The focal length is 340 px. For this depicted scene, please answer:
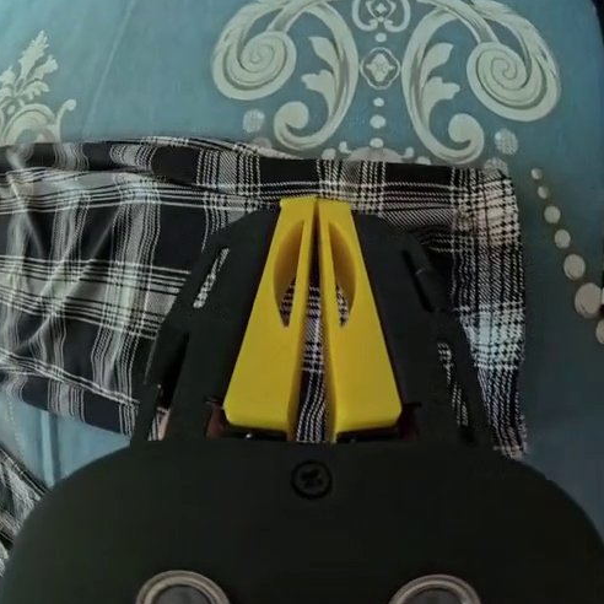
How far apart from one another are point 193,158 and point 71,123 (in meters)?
0.159

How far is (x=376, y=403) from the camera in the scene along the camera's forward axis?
0.069 metres

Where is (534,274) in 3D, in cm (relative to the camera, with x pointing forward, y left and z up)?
(17.5, -13.5, 1.0)

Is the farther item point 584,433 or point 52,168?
point 52,168

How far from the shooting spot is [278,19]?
0.202 meters

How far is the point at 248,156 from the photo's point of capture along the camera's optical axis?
0.198 metres

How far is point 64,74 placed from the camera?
25.0 cm

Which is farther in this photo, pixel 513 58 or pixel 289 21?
pixel 289 21

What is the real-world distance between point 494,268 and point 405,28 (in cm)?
17.6

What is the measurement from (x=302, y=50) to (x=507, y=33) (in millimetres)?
154

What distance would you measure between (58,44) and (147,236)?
28.1cm

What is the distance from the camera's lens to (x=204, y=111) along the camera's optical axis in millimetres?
216

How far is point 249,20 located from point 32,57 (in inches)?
11.66

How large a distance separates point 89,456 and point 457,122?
365 mm

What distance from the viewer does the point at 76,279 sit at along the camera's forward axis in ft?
0.796

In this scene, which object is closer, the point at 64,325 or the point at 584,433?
the point at 584,433

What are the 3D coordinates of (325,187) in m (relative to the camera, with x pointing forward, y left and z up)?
(0.185, -0.013, 0.063)

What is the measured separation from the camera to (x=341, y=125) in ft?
0.642

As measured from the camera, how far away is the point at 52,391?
249 mm

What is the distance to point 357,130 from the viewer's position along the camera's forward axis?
19.4 cm

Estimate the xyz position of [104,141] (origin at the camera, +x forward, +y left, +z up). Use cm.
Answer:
(22.7, 15.9, 11.8)
